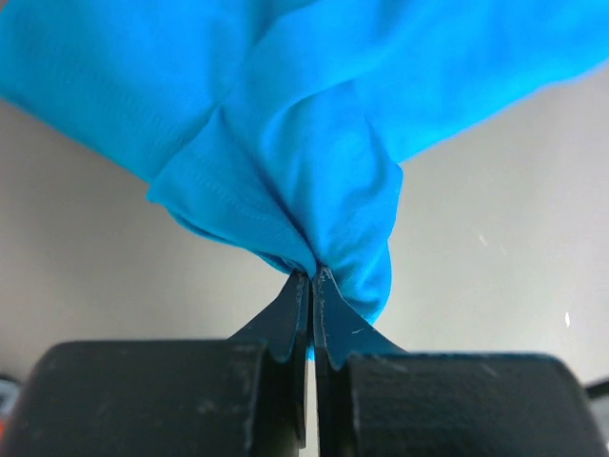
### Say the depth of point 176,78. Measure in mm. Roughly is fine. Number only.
140

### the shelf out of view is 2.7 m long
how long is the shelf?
the shelf is 2.7 m long.

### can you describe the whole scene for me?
a gripper with two dark jaws is at the bottom of the view, with its tips pinching a bright blue piece of fabric. the fabric spreads up to the top of the picture over a plain greyish surface. there's a bit of something orange at the lower left edge and something dark at the lower right edge.

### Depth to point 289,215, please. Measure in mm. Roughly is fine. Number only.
145

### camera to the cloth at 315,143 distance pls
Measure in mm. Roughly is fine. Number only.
138

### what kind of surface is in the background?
a plain, light greyish surface

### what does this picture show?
a dark two-jawed gripper pinching a bright blue cloth above or against a light greyish surface.

